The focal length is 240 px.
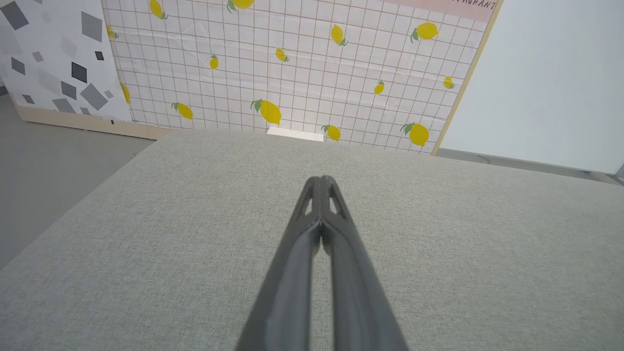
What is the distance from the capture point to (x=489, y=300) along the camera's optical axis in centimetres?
21.0

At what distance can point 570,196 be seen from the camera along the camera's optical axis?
38.5cm

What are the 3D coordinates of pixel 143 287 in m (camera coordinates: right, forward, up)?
(-0.139, 0.193, -0.101)

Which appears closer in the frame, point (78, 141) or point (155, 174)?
point (155, 174)

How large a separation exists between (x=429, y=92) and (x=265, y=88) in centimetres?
60.1

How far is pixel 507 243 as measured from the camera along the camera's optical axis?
0.27 meters

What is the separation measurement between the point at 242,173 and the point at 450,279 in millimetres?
275

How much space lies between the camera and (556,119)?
1.06 m

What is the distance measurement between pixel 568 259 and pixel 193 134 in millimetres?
560

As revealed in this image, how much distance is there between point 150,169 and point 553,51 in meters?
1.41

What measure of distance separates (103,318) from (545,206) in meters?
0.54

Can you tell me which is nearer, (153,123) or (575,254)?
(575,254)

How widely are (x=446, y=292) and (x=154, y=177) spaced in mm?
365

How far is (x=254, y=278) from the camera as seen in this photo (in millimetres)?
208

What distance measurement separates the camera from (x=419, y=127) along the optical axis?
0.95 meters

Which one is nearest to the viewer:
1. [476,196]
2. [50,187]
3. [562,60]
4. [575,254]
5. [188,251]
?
[188,251]

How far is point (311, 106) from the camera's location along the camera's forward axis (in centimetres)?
92.6

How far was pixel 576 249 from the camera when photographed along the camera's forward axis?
0.27 metres

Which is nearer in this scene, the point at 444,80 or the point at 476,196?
the point at 476,196

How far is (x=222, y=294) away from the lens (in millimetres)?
195

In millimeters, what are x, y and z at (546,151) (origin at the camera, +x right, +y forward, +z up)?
(1182, 1153, 73)

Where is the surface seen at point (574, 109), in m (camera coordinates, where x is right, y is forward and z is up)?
(1.199, 1.029, 0.255)

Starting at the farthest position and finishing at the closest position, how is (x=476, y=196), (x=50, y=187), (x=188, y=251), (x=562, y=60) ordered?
(x=562, y=60) → (x=50, y=187) → (x=476, y=196) → (x=188, y=251)
